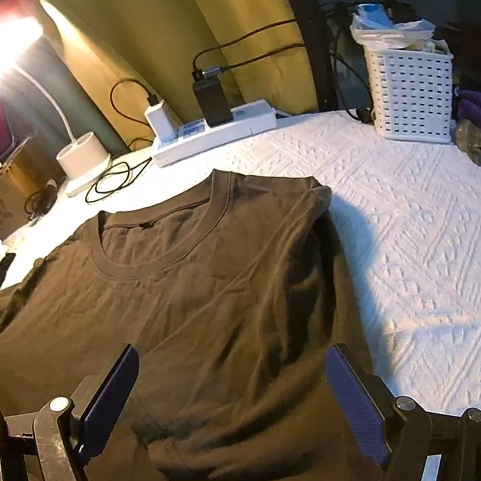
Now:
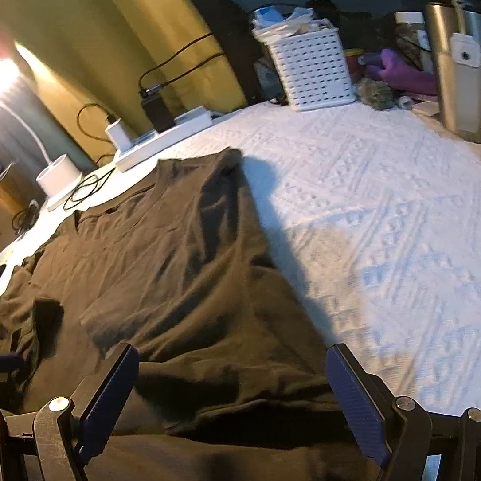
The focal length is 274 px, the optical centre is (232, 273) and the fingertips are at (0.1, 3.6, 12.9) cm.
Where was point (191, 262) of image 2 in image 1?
[267, 360]
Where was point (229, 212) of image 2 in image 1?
[322, 297]
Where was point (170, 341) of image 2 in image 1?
[240, 466]
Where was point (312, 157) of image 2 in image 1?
[413, 221]
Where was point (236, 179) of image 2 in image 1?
[328, 239]
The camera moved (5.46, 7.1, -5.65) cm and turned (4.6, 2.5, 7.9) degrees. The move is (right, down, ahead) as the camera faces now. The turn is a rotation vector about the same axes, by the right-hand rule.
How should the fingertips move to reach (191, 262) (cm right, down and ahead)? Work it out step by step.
Same point in image 1: (267, 360)
Lens distortion: small
Corrected for the turn = (267, 360) rotated by (-4.6, -2.5, -7.9) degrees = (269, 379)
Shift in y = 379 - 262 = 117 px
Pixels from centre = 379 - 273 = 106 px
Depth = (focal length · move down - pixels from centre · move ahead) / shift = (274 · 7.1 - 106 · (-5.65)) / 117 = (1945.4 - (-598.9)) / 117 = 2544.3 / 117 = 21.7 cm
Right of the camera = (x - centre x) · depth / focal length = (191 - 232) · 21.7 / 274 = -3.2 cm
Down from the camera = (y - centre y) · depth / focal length = (262 - 273) · 21.7 / 274 = -0.9 cm
Offset = (right, down, depth) - fingertips = (-3.2, -0.9, 21.7) - (0.1, 3.6, 12.9) = (-3.3, -4.5, 8.8) cm
Between the fingers? no
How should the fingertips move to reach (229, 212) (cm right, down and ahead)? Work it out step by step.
Same point in image 1: (322, 297)
Lens distortion: small
Corrected for the turn = (322, 297) rotated by (-4.6, -2.5, -7.9) degrees = (314, 307)
Shift in y = 307 - 212 = 95 px
Pixels from centre = 307 - 273 = 34 px
Depth = (focal length · move down - pixels from centre · move ahead) / shift = (274 · 7.1 - 34 · (-5.65)) / 95 = (1945.4 - (-192.1)) / 95 = 2137.5 / 95 = 22.5 cm
Right of the camera = (x - centre x) · depth / focal length = (229 - 232) · 22.5 / 274 = -0.2 cm
Down from the camera = (y - centre y) · depth / focal length = (212 - 273) · 22.5 / 274 = -5.0 cm
Offset = (right, down, depth) - fingertips = (-0.2, -5.0, 22.5) - (0.1, 3.6, 12.9) = (-0.3, -8.6, 9.6) cm
Between the fingers? no
